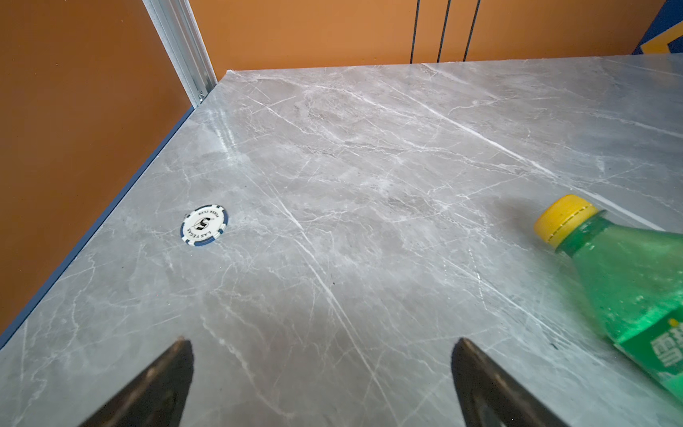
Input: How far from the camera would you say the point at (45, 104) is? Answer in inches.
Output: about 9.2 inches
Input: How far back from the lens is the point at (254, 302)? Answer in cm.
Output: about 18.3 centimetres
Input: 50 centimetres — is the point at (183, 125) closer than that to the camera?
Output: yes
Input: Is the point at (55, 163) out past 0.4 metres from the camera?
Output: no
